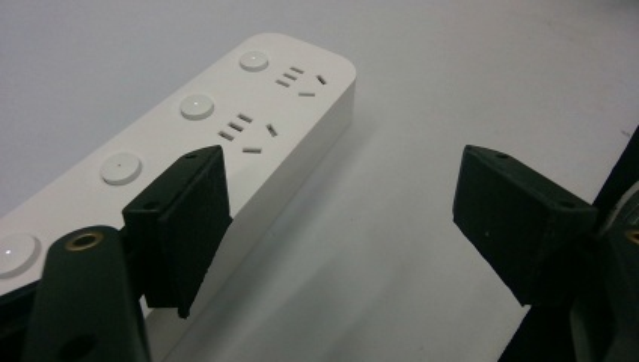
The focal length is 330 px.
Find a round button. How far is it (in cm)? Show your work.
Pixel: (121, 169)
Edge pixels: (101, 168), (140, 168)
Apparent span = 140 - 101 = 39 px
True span ~ 1.5 cm
Distance from the camera = focal length * true span / apparent span = 330 * 1.5 / 39 = 12.7 cm
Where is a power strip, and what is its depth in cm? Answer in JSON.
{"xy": [264, 104], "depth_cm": 15.0}
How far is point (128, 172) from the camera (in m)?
0.121
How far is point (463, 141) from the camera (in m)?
0.182
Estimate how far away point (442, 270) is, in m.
0.136
